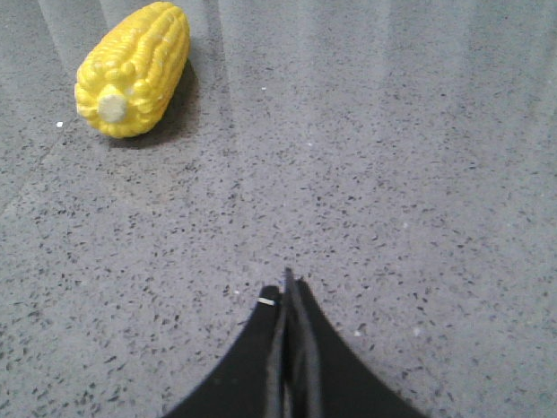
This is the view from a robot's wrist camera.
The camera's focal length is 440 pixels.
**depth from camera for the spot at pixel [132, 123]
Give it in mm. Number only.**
240

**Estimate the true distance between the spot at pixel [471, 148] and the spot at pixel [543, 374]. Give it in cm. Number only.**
12.9

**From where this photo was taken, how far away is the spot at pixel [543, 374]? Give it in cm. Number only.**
13.8

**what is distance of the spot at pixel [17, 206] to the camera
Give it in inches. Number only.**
8.5

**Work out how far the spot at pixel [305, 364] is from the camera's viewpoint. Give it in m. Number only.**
0.078

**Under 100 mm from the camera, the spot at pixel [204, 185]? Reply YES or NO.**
NO

